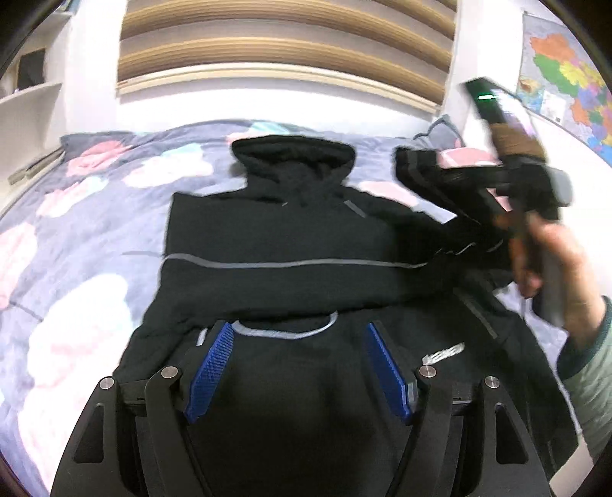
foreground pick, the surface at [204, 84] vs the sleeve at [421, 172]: the sleeve at [421, 172]
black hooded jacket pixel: [275, 237]
